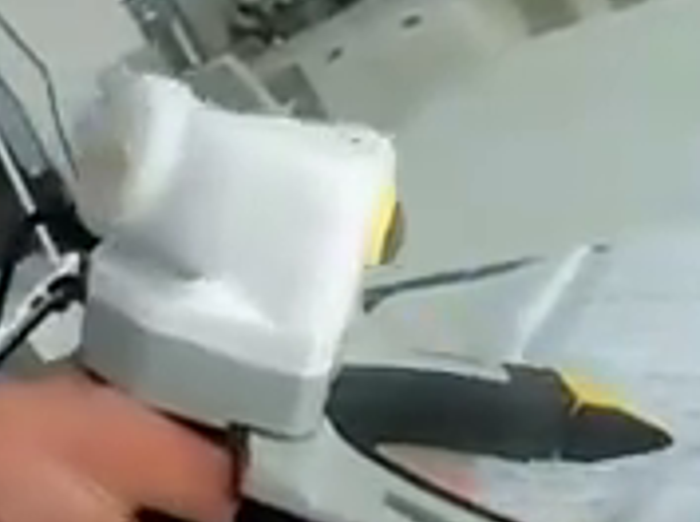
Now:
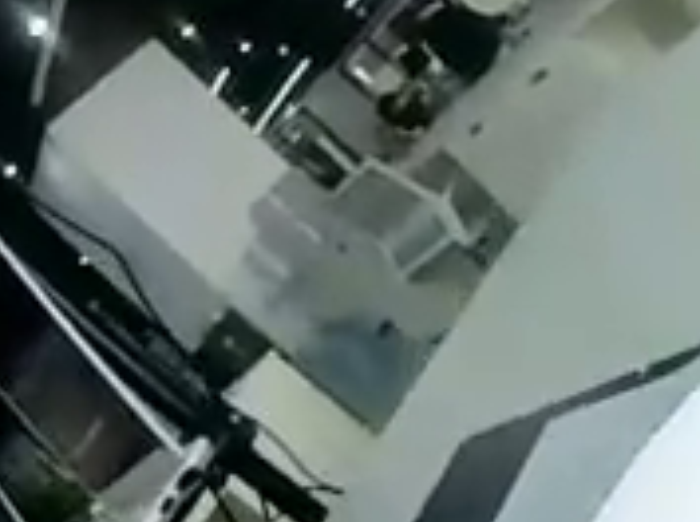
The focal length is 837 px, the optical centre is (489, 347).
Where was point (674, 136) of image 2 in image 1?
[532, 109]
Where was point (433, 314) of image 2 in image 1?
hidden
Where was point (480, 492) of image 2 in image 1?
hidden
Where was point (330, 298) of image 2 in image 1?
hidden
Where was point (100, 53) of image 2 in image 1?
out of view
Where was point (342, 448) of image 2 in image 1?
hidden
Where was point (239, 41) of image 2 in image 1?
out of view
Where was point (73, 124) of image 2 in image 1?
out of view
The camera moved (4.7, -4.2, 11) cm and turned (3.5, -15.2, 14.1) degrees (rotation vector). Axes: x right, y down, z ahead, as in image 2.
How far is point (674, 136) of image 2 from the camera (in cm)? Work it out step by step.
Same point in image 1: (532, 109)
Lens distortion: too large to triangulate
Depth by eye ≈ 75.2 cm
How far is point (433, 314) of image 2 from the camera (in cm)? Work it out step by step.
Same point in image 1: hidden, so can't triangulate
Depth by eye ≈ 370.1 cm
